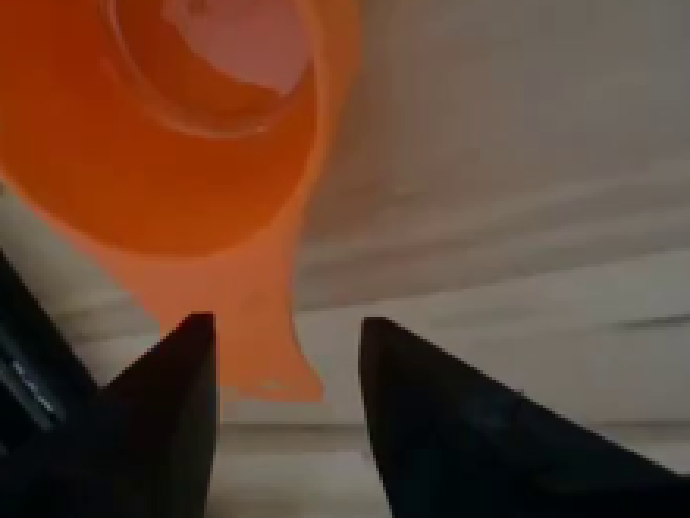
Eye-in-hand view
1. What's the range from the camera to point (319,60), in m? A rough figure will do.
Roughly 0.11 meters.
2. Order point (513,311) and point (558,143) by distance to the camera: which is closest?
Point (558,143).
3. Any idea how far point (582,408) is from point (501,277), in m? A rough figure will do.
Roughly 0.05 meters.
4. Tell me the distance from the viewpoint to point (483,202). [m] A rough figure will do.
Roughly 0.17 meters.
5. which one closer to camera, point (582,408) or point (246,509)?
Point (582,408).
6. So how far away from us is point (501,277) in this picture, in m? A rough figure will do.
Roughly 0.19 meters.
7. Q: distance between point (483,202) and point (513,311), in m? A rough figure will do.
Roughly 0.04 meters.
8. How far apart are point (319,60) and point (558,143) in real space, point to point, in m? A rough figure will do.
Roughly 0.08 meters.
